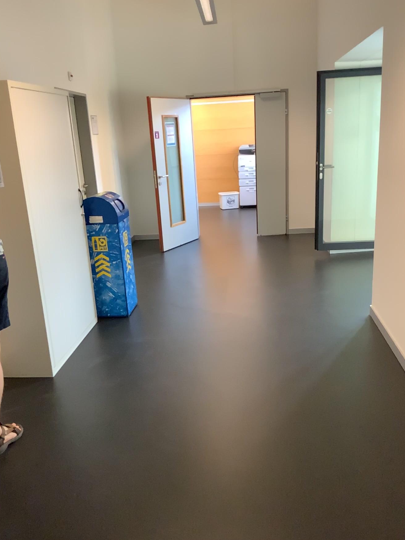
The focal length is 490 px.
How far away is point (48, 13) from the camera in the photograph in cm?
466

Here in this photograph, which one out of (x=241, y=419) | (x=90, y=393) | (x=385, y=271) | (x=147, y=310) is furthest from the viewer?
(x=147, y=310)

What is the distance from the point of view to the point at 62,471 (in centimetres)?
237

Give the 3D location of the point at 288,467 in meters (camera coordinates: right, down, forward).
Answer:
(0.41, 0.93, 2.30)

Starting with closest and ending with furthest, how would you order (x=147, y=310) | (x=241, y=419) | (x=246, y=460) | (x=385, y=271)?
(x=246, y=460)
(x=241, y=419)
(x=385, y=271)
(x=147, y=310)

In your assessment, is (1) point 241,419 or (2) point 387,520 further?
(1) point 241,419

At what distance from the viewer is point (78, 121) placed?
154 inches

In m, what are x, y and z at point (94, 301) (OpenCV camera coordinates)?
(-0.94, 0.27, 4.28)

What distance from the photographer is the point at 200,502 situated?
2124 millimetres

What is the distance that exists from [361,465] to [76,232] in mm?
2719

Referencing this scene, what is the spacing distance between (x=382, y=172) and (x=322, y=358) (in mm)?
1342

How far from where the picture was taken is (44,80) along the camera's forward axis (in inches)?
176

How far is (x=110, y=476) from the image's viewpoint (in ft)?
7.61

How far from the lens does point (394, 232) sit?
336 cm

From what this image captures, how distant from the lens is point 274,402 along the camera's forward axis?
284cm

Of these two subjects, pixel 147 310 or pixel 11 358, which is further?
pixel 147 310

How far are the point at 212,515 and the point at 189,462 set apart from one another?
36cm

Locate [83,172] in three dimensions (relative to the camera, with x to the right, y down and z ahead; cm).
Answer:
(-98, -80, 404)

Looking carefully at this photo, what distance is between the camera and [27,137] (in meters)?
3.07

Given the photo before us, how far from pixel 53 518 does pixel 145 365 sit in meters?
1.41

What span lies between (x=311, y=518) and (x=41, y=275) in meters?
2.14

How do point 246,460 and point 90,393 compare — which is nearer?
point 246,460

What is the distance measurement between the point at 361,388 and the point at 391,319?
2.37ft
